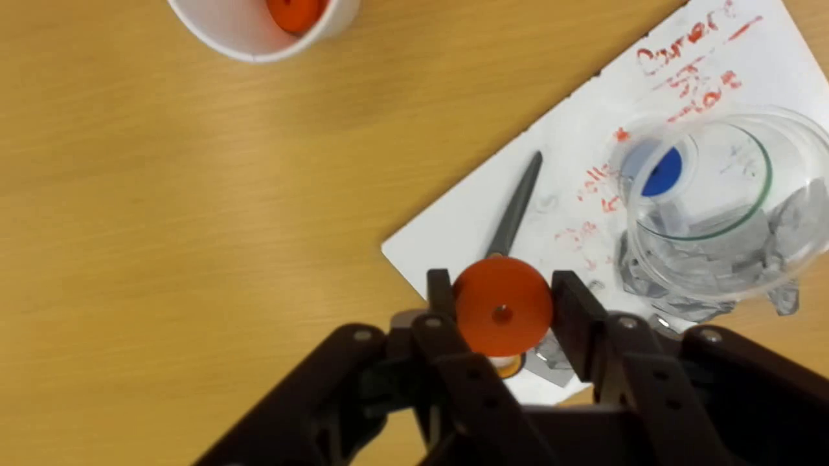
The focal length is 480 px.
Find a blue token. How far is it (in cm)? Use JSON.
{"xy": [662, 173], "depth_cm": 31.5}
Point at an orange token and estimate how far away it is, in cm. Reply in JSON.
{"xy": [502, 288], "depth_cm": 16.0}
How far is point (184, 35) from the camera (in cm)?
33.2
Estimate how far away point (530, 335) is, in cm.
16.5
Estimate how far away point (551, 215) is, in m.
0.343
